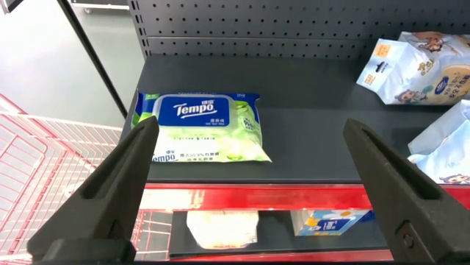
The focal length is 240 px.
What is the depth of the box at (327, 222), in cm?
58.5
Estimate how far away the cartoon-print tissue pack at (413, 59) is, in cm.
39.2
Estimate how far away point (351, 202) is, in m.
0.35
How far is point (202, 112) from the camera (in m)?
0.33
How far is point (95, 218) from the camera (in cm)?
7.1
